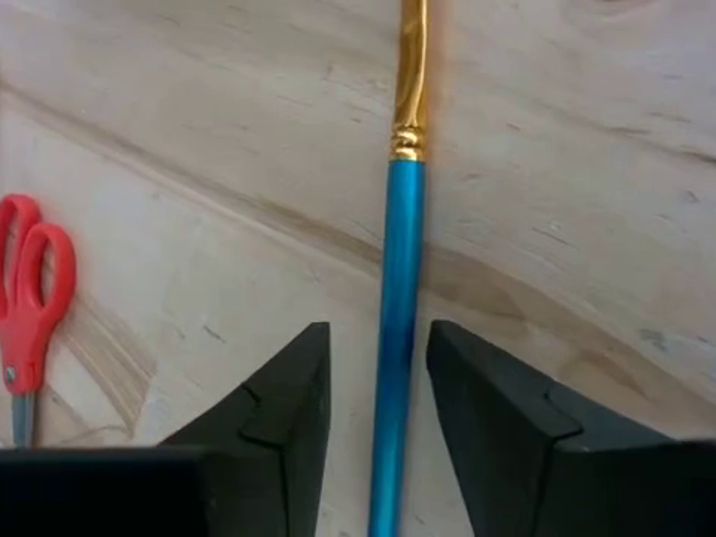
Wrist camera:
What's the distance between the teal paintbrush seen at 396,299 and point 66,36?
around 16.9 cm
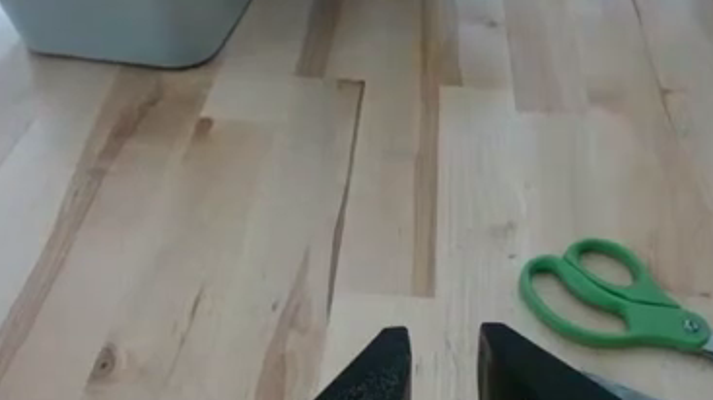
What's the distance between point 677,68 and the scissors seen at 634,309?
around 20.5 cm
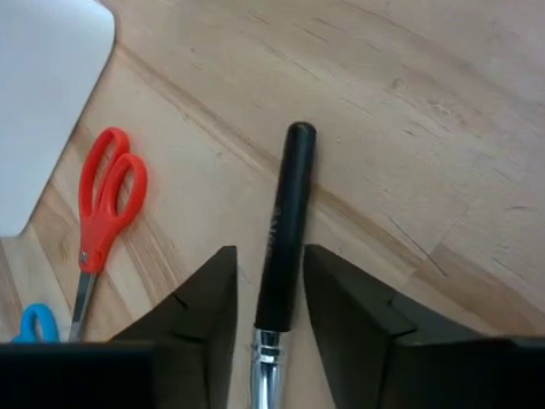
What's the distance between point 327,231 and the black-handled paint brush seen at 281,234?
around 1.5 cm
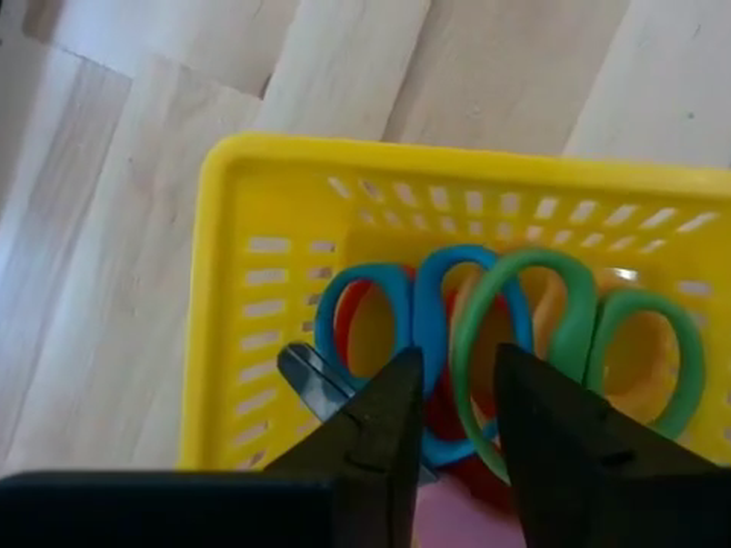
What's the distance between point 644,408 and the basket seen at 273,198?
around 10.4 cm
